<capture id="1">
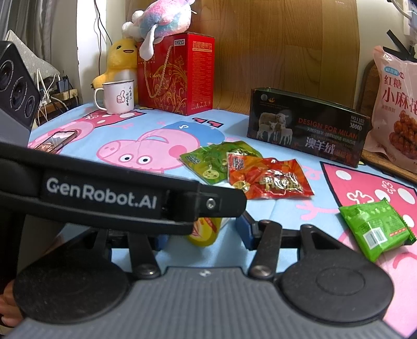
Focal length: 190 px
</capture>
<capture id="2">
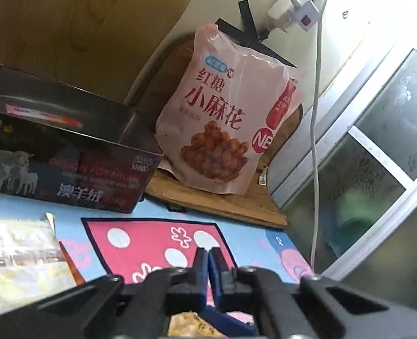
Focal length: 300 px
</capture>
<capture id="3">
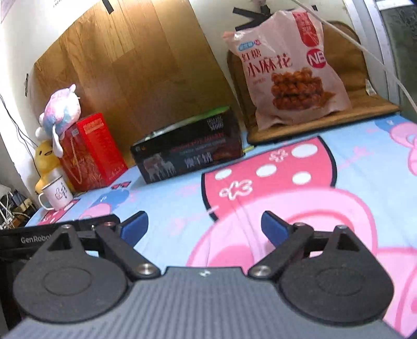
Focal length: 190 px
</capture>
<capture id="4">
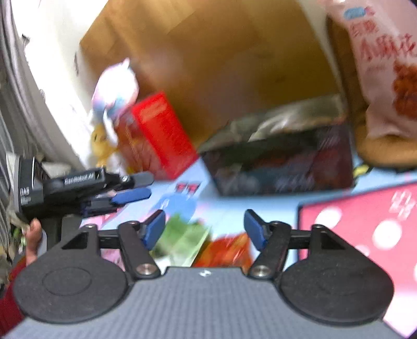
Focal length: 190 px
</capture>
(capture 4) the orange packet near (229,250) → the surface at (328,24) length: 36.8 centimetres
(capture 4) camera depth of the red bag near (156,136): 41.2 centimetres
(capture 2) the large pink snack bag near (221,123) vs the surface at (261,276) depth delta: 33.3 centimetres
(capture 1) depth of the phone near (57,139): 31.0 centimetres
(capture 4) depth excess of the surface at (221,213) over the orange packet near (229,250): 8.7 centimetres
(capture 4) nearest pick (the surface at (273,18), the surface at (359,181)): the surface at (359,181)
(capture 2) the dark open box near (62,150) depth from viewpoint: 24.6 centimetres
